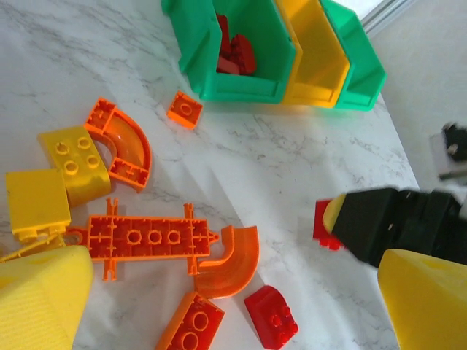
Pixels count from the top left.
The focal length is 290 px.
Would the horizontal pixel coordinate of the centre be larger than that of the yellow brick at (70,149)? yes
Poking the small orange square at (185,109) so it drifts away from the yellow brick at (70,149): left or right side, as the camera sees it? left
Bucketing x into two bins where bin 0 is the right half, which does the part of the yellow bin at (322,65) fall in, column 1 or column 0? column 0
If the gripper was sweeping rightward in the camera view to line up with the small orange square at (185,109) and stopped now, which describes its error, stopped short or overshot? overshot
